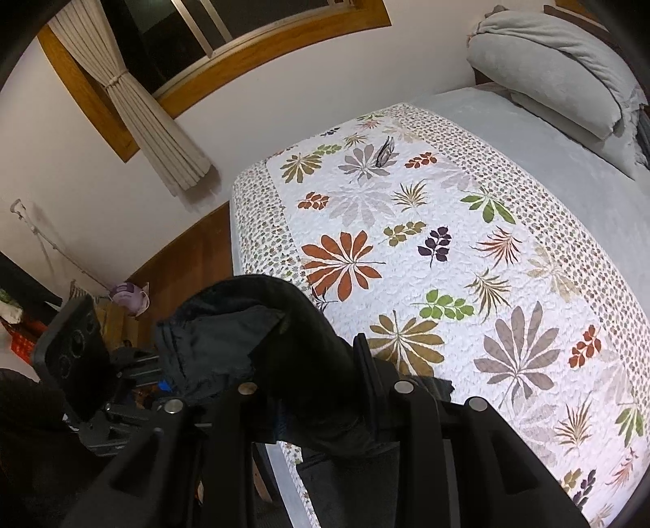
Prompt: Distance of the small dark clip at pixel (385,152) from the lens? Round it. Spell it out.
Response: sixty-three centimetres

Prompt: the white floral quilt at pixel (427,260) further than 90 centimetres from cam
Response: nope

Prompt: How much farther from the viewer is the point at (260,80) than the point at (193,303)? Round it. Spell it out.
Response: eighty centimetres

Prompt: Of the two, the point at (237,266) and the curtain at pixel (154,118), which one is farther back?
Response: the curtain at pixel (154,118)

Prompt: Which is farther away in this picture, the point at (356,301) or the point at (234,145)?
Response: the point at (234,145)

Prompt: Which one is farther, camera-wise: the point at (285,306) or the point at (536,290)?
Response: the point at (536,290)

